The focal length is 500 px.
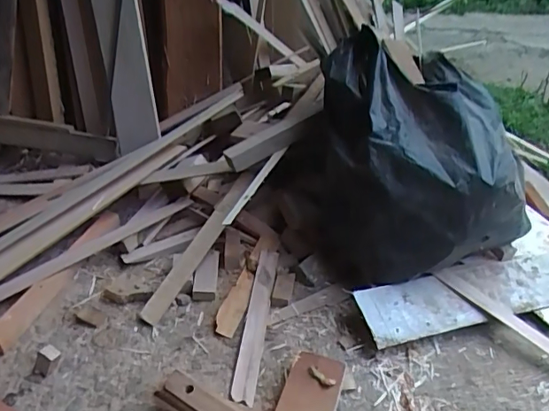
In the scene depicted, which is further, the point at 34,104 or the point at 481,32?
the point at 481,32

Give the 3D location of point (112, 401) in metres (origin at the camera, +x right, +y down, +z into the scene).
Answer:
(-0.190, 0.230, 0.582)

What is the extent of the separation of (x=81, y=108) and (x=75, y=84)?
4.8cm

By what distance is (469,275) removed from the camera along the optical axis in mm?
696

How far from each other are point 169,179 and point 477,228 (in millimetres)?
486

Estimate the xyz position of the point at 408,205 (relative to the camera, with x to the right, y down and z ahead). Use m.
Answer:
(0.168, -0.001, 0.620)

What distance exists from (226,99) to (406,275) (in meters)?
0.494

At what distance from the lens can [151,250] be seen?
78.8cm

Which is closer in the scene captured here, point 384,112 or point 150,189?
point 384,112

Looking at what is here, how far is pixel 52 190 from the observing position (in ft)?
2.892

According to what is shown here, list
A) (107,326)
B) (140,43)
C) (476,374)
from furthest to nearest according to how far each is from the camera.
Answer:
(140,43)
(107,326)
(476,374)

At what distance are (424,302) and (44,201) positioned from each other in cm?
63.2

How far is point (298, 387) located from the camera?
0.569m

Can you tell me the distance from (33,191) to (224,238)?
0.371m

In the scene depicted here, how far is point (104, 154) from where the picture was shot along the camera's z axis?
95.5 cm

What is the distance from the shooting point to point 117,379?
0.599 m

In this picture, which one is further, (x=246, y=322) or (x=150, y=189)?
(x=150, y=189)

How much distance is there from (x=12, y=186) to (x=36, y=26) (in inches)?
12.70

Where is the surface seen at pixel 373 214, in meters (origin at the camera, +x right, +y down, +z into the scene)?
(0.127, 0.012, 0.637)

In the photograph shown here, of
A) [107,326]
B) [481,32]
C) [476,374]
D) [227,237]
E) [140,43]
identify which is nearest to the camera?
[476,374]

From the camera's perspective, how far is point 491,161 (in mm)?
639

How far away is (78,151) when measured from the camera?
952 mm

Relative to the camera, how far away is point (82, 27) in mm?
960
